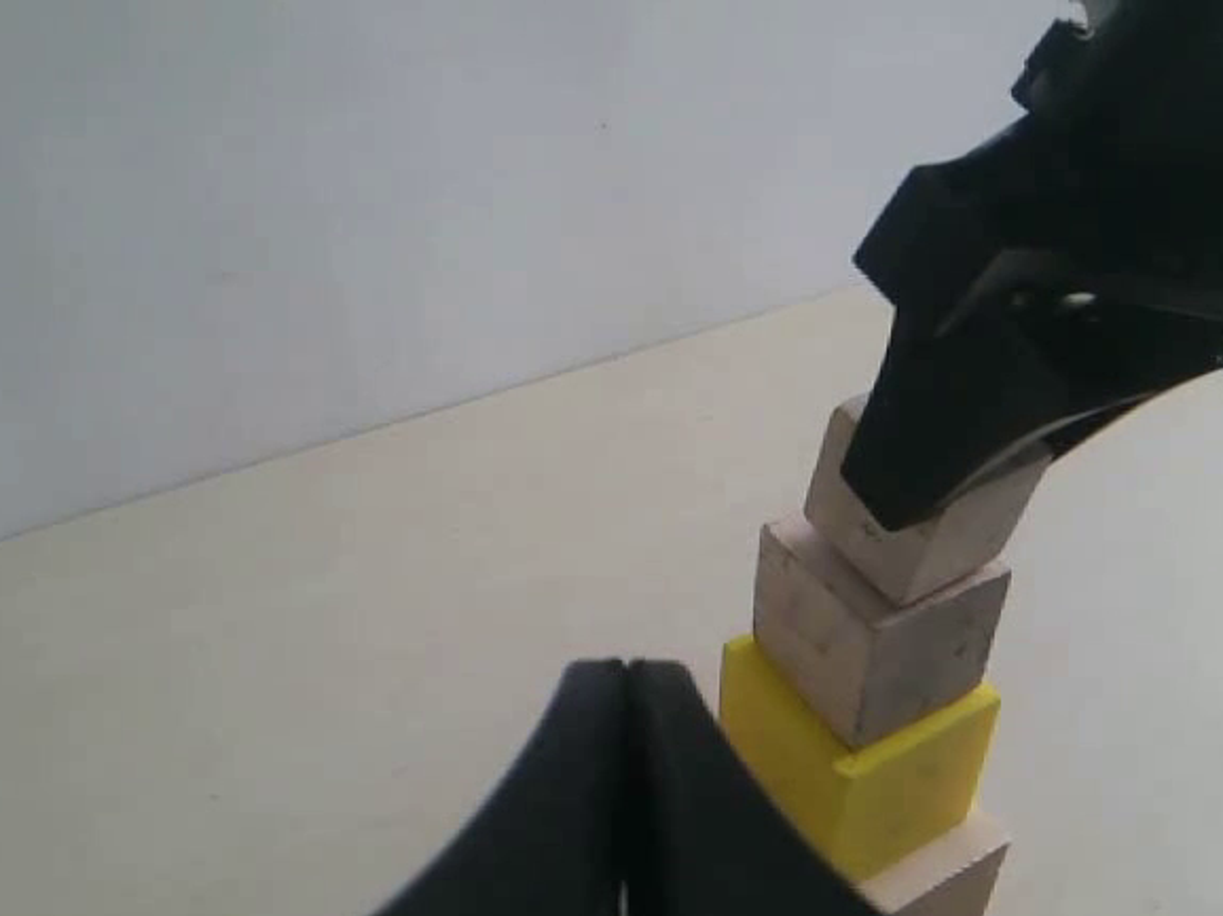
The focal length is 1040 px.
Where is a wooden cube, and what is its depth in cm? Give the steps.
Position in the image: (874, 665)
Opposite edges: (753, 614), (984, 668)
Size in pixels = √((984 - 753)² + (668 - 614)²) = 237 px
Real size ≈ 6.8 cm
Depth = focal length × real size / size in pixels = 1040 × 6.8 / 237 = 29.8 cm
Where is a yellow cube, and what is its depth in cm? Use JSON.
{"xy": [866, 804], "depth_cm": 30.7}
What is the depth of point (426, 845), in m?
0.439
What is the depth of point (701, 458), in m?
0.656
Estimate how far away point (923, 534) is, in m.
0.260
